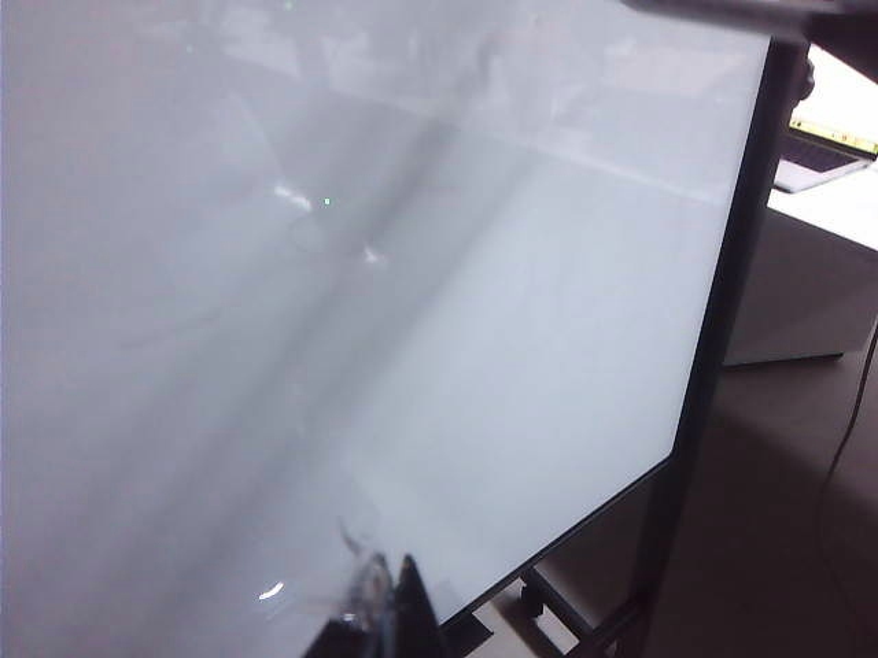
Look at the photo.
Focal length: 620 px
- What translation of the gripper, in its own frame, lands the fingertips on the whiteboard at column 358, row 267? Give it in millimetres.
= 43 left / 54 down / 246 forward
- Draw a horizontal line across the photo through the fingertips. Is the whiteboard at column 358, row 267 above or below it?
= above
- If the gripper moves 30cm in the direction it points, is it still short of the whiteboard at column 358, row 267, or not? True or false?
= false
